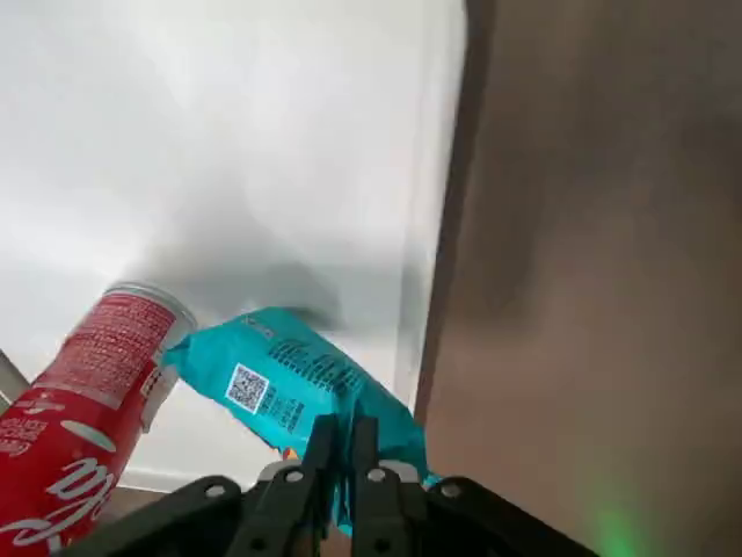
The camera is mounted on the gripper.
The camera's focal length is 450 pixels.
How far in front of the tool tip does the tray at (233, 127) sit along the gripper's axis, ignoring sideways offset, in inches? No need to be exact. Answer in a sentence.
The fingertips would come level with the tray at (233, 127) after a forward move of 1 in.
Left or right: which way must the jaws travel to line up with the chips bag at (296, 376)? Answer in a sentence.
Compared with the jaws, the chips bag at (296, 376) is off to the left.
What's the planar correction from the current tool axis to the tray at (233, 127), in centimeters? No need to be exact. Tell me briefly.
The gripper should go 4 cm left and 11 cm up.
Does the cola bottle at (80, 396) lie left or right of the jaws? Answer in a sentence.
Aligning the TCP with the cola bottle at (80, 396) requires a shift to the left.
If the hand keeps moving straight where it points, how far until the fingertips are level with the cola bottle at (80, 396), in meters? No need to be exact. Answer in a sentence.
In the gripper's forward direction, the gap from the tips to the cola bottle at (80, 396) measures 0.02 m.
